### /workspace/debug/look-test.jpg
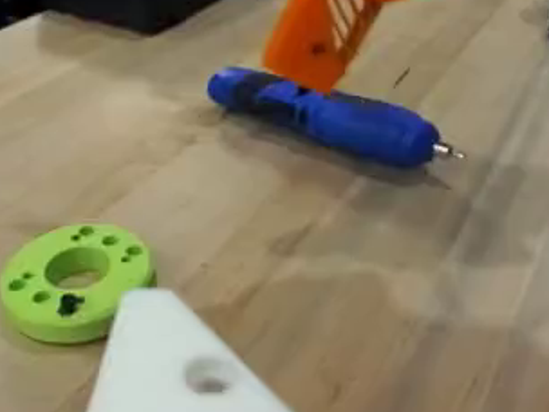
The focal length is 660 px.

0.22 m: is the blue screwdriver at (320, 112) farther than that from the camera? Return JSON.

{"answer": true}

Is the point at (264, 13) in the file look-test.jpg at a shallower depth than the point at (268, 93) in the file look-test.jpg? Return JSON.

{"answer": false}

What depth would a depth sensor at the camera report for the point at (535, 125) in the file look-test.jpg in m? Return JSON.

{"answer_m": 0.580}

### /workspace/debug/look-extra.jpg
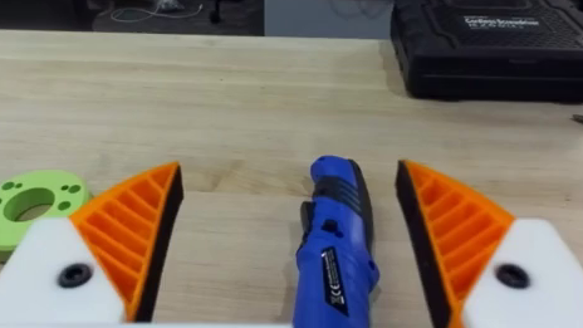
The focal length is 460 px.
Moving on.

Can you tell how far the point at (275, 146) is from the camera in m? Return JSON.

{"answer_m": 0.457}

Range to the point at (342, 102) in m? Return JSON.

{"answer_m": 0.516}

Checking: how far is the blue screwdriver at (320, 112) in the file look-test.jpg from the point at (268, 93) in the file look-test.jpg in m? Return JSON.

{"answer_m": 0.054}

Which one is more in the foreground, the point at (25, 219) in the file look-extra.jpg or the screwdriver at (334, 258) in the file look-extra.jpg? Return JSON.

{"answer": "screwdriver at (334, 258) in the file look-extra.jpg"}

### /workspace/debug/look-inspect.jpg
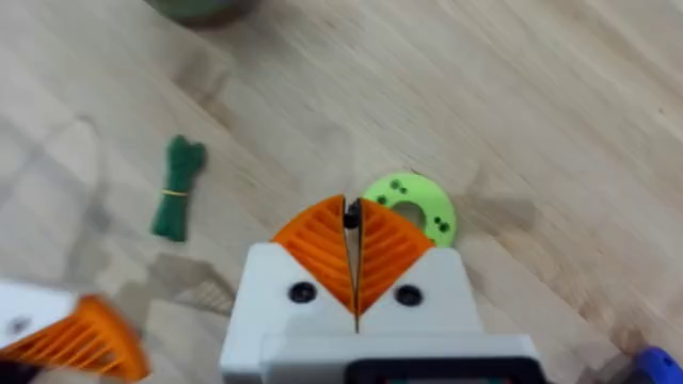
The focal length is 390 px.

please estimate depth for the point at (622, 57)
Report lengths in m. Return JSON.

{"answer_m": 0.369}

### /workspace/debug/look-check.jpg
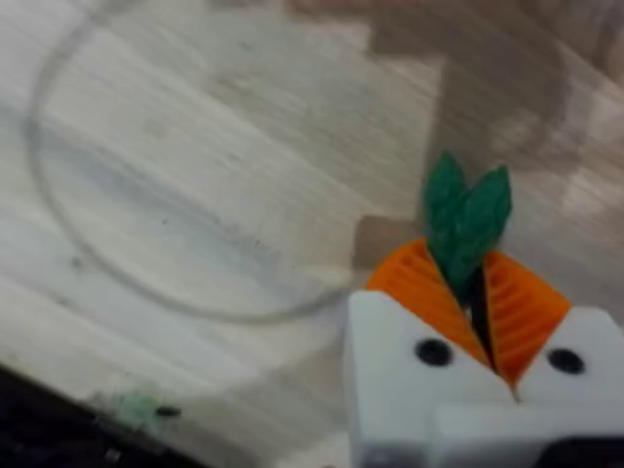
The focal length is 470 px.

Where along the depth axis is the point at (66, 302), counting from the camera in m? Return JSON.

{"answer_m": 0.248}

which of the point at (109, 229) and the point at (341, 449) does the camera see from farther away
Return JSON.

{"answer": "point at (341, 449)"}

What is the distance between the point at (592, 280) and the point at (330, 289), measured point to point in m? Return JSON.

{"answer_m": 0.119}

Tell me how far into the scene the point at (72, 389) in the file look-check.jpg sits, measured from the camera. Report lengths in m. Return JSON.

{"answer_m": 0.273}

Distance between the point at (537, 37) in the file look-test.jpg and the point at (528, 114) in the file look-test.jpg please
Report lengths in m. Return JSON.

{"answer_m": 0.189}

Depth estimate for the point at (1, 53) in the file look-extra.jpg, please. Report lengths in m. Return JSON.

{"answer_m": 0.603}

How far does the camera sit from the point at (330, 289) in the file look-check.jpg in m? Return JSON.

{"answer_m": 0.226}

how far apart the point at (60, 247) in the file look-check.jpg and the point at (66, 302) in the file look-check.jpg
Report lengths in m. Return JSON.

{"answer_m": 0.032}

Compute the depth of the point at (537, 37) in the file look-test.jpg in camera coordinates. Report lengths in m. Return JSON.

{"answer_m": 0.737}

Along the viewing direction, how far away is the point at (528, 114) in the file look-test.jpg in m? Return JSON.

{"answer_m": 0.595}

